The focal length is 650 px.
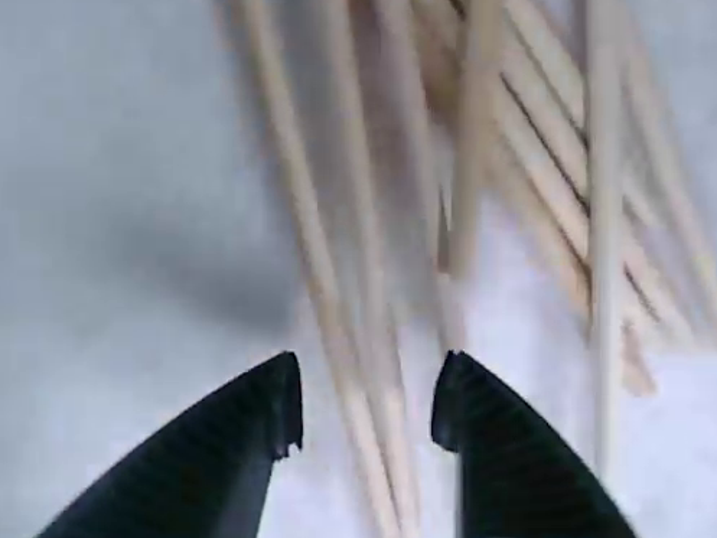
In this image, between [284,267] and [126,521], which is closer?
[126,521]

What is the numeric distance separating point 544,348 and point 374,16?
84 millimetres

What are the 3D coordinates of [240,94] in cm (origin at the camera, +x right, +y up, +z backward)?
(-2.4, 3.5, -13.0)

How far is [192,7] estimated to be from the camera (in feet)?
0.405

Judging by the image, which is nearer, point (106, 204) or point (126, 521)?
point (126, 521)

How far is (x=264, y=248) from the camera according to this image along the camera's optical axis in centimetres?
13.8

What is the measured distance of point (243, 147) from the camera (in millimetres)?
132

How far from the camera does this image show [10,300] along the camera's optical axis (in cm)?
12.9

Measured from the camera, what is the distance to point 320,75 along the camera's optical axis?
0.428ft

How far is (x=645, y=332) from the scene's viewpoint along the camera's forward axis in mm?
160

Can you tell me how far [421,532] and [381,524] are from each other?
1.1 centimetres

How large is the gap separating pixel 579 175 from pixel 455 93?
0.112ft

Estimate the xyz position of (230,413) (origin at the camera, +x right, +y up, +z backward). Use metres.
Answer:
(-0.022, -0.025, -0.112)

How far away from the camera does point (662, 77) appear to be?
0.144m

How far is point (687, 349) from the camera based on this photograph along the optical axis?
6.43 inches

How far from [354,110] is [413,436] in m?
0.077

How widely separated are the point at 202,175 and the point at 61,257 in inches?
1.30

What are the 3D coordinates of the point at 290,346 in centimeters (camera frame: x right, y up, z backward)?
(-1.5, -1.7, -14.5)

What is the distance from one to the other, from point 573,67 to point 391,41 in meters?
0.039

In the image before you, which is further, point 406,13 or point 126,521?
point 406,13

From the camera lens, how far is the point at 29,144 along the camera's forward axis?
4.82 inches
